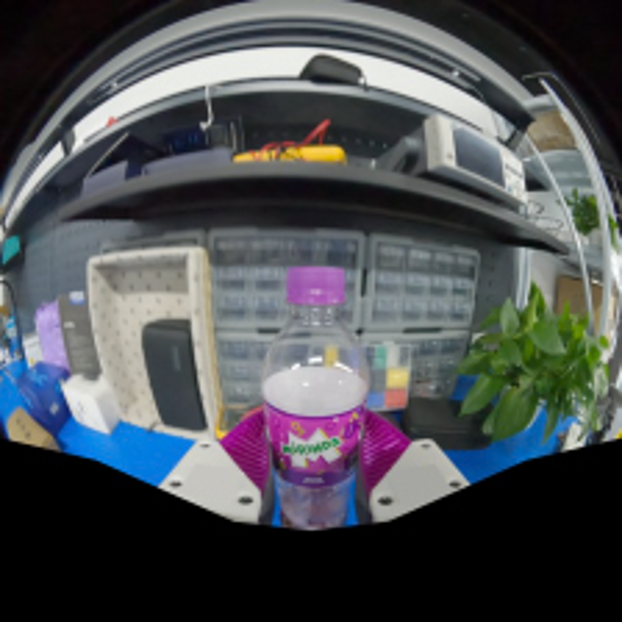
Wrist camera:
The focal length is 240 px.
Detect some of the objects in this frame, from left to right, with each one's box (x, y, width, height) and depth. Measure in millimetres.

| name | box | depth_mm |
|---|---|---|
| black power bank | [142, 319, 66, 111] | 332 |
| clear plastic drawer organizer | [208, 228, 156, 102] | 410 |
| clear plastic drawer organizer | [217, 330, 122, 106] | 449 |
| yellow multimeter | [233, 144, 114, 20] | 297 |
| clear plastic drawer organizer | [361, 330, 108, 81] | 431 |
| clear plastic drawer organizer | [364, 233, 116, 97] | 447 |
| black case | [400, 397, 91, 53] | 363 |

